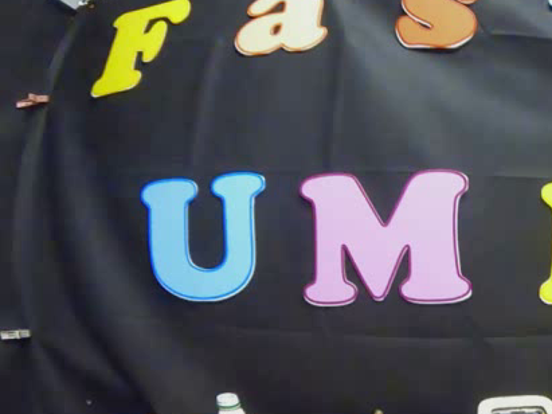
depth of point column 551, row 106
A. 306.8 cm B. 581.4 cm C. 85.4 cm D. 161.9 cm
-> C. 85.4 cm
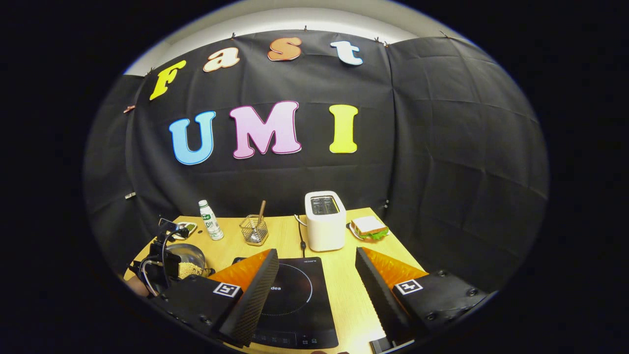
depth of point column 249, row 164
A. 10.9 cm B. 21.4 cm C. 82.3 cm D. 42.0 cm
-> C. 82.3 cm
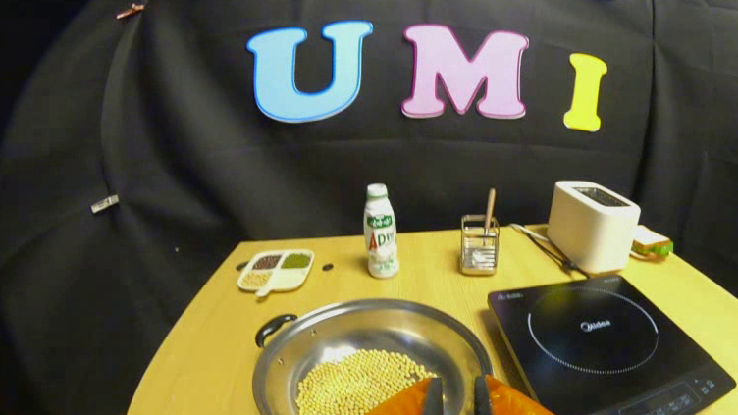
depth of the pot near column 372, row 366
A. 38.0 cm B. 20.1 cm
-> A. 38.0 cm
